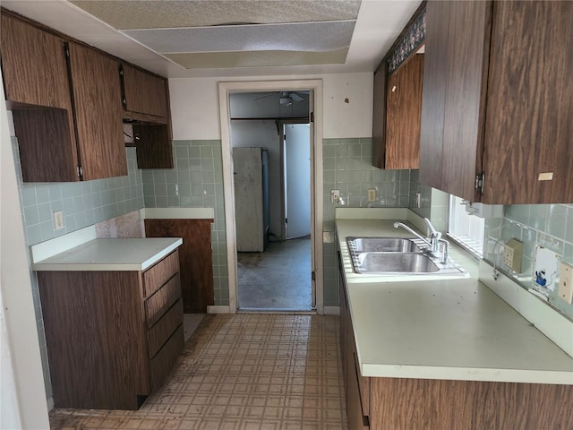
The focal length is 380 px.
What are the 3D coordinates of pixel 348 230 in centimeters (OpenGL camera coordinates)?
(47, -12, -283)

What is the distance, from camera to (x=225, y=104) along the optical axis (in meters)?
3.26

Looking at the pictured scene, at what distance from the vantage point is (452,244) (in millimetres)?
2236

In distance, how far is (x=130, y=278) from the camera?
6.91ft

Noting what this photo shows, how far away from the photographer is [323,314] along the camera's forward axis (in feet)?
11.5

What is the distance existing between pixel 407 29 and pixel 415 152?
2.73 feet

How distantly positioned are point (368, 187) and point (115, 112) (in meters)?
2.04

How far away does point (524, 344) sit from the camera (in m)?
1.17

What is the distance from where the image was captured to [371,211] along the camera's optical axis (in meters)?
3.26

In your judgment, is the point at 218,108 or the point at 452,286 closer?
the point at 452,286

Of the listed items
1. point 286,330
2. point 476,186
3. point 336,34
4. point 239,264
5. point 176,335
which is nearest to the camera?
point 476,186

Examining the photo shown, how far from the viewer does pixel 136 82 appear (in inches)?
107

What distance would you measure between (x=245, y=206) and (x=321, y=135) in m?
2.45

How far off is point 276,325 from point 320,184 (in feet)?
4.28

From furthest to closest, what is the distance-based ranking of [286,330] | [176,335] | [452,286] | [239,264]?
[239,264], [286,330], [176,335], [452,286]

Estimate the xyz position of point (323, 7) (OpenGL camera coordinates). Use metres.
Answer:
(0.16, 0.91, -1.65)

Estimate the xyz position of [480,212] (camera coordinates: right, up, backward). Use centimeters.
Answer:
(76, 1, -146)

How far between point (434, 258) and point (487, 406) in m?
1.00

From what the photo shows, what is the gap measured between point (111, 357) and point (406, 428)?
1.73 meters

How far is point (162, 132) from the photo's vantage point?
3.30 metres

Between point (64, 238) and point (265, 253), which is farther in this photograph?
point (265, 253)

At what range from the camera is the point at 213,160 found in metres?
3.34

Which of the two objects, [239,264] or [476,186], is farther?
[239,264]
